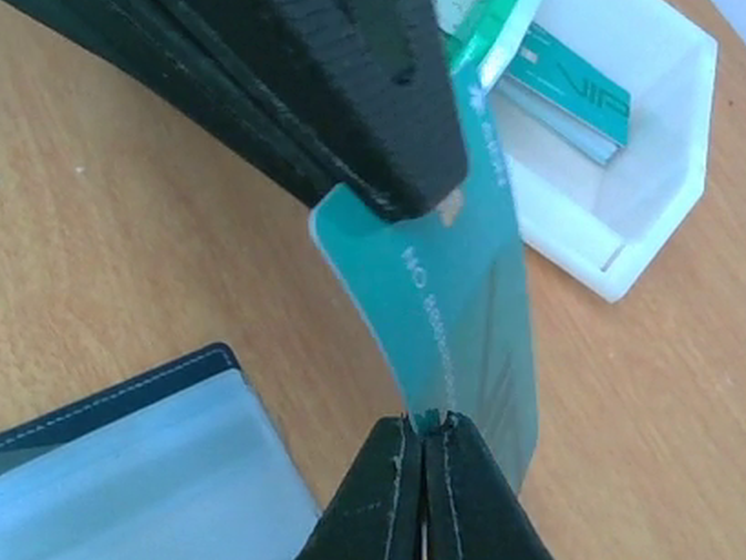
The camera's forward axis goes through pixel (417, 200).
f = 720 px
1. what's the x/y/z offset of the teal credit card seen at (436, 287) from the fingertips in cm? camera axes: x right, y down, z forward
0.2, -2.3, -0.3
